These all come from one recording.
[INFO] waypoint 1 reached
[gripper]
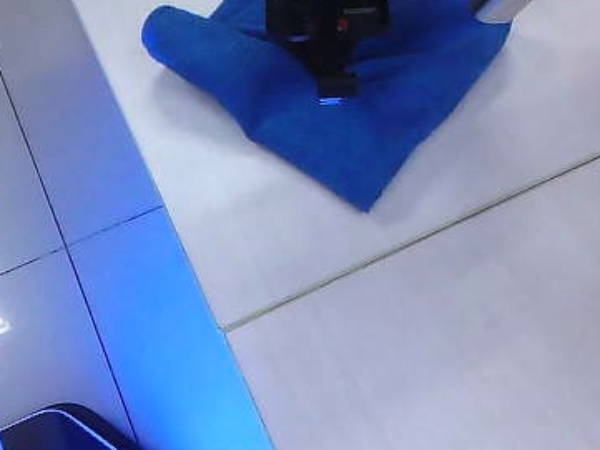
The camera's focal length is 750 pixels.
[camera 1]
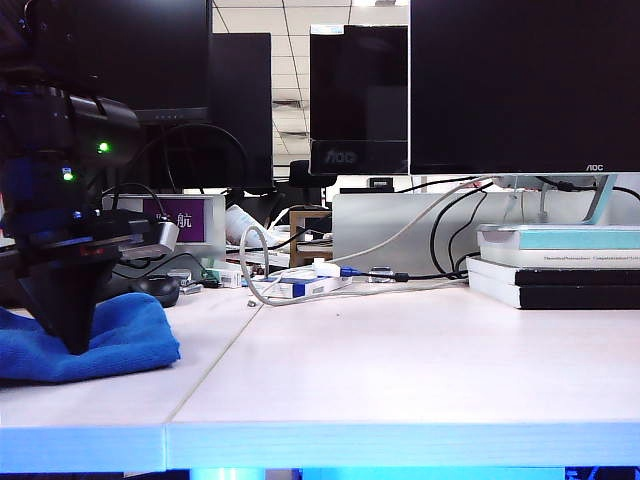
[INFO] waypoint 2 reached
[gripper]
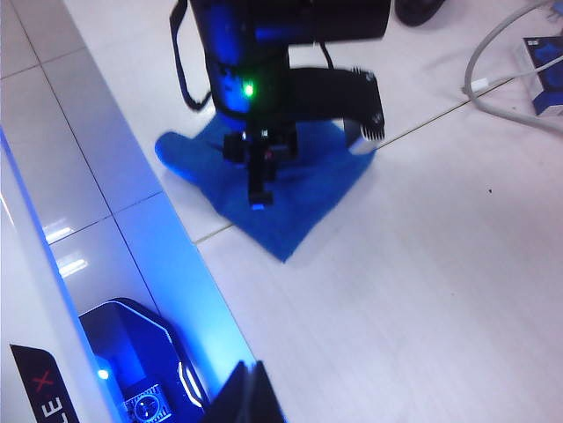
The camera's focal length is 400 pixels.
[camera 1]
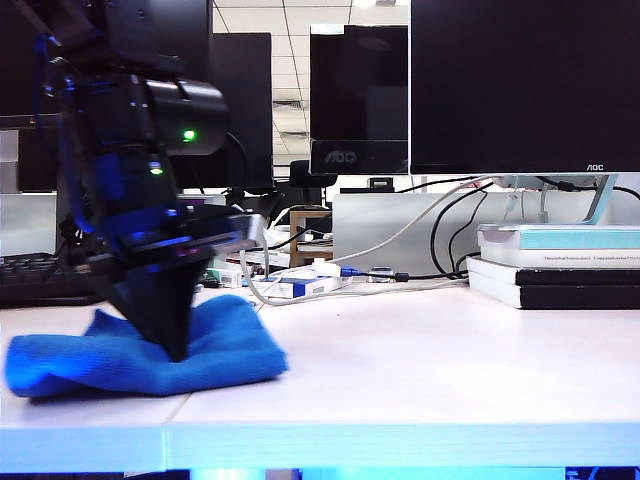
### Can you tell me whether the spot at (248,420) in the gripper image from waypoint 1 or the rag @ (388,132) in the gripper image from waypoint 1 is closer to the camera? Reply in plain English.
The rag @ (388,132) in the gripper image from waypoint 1.

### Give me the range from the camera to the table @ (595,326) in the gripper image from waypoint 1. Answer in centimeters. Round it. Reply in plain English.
The depth is 39 cm.

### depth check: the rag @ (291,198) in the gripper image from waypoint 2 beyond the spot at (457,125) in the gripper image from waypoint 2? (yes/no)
no

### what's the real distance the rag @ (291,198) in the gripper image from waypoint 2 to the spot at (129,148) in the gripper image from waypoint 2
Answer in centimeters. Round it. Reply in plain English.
That's roughly 98 cm.

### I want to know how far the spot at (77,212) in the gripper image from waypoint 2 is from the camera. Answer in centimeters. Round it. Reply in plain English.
Around 113 cm.

